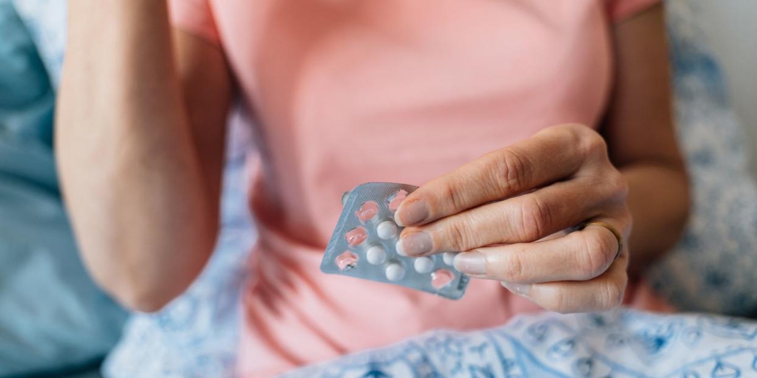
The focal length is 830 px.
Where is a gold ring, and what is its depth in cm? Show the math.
Location: (607, 227)
Edges: (584, 221), (622, 243)
Span in the image = sqrt((622 - 584)^2 + (243 - 221)^2) = 44 px
True span ≈ 1.8 cm
Distance from the camera = focal length * true span / span in the image = 830 * 1.8 / 44 = 34.0 cm
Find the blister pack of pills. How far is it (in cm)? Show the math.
Location: (378, 244)
Edges: (342, 212), (459, 297)
Span in the image = sqrt((459 - 342)^2 + (297 - 212)^2) = 145 px
True span ≈ 5.8 cm
Distance from the camera = focal length * true span / span in the image = 830 * 5.8 / 145 = 33.2 cm
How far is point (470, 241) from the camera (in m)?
0.33
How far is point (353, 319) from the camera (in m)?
0.46
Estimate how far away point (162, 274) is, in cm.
43.9
